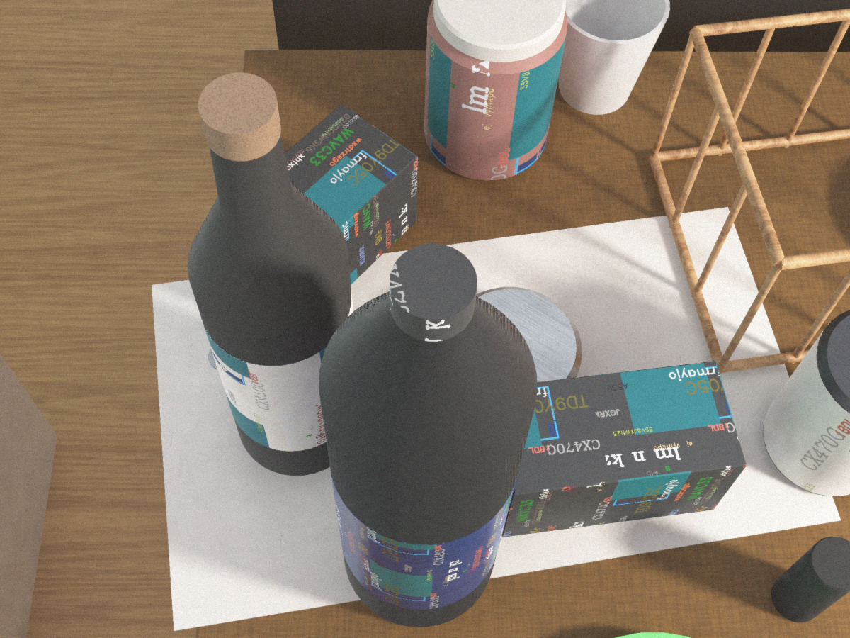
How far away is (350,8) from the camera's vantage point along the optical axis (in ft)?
3.67

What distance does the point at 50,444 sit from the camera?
147.9 cm

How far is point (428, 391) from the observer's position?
40.4 centimetres

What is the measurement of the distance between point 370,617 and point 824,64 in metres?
0.45

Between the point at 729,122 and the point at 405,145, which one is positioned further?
the point at 405,145

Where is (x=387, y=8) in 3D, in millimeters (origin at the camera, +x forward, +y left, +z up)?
(1121, 37, 311)

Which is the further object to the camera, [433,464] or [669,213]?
[669,213]

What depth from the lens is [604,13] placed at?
2.621 feet

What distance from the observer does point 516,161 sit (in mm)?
764

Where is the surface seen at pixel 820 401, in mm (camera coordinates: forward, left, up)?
(603, -213, -44)

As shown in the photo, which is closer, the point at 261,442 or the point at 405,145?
the point at 261,442

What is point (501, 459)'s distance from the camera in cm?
43.5

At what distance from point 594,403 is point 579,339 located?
0.07m

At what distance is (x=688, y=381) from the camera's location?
2.057 ft

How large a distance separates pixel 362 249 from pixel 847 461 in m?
0.32

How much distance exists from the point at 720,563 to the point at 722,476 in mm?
69

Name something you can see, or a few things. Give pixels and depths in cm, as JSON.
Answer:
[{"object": "cylinder", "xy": [814, 580], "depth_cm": 58.5}, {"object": "bottle", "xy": [266, 279], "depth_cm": 49.3}]

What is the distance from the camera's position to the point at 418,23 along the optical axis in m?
1.14
